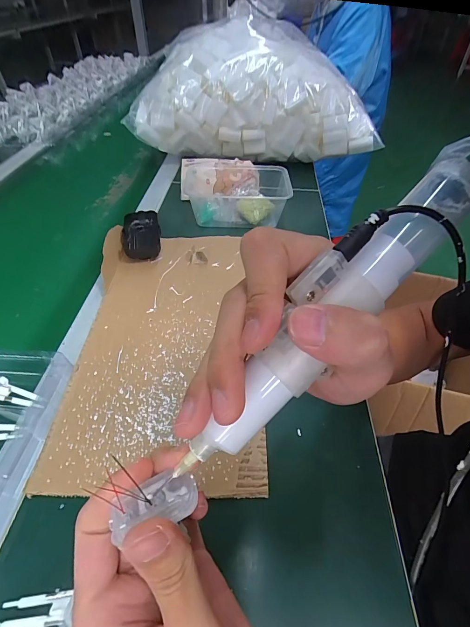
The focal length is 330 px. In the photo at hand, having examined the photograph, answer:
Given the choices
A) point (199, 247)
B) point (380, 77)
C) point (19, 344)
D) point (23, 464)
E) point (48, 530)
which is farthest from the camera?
point (380, 77)

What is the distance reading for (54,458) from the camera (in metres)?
0.285

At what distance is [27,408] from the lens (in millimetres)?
319

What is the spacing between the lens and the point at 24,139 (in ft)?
2.774

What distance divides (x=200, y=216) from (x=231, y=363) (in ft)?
1.512

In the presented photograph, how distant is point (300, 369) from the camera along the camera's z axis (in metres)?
0.133

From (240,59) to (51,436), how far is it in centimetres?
67.0

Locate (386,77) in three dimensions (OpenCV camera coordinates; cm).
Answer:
(48.9, -76.1, 106.4)

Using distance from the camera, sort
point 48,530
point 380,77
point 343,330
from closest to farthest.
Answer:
point 343,330 → point 48,530 → point 380,77

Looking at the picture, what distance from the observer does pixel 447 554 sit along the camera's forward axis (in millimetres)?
312

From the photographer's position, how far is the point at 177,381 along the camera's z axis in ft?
1.107

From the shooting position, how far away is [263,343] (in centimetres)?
12.3

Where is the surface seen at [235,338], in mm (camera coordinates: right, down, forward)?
(0, 10, 129)

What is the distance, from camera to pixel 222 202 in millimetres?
555

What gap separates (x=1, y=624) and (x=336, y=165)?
1418mm

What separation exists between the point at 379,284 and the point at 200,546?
0.574 feet

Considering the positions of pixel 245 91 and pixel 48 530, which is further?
pixel 245 91

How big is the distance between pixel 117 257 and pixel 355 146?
20.07 inches

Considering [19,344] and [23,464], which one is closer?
[23,464]

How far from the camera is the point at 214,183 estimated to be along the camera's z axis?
59.5 cm

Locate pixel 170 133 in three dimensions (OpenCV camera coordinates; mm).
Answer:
(-132, -366, 673)

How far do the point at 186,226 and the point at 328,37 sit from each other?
2.686 ft

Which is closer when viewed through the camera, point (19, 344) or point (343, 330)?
point (343, 330)
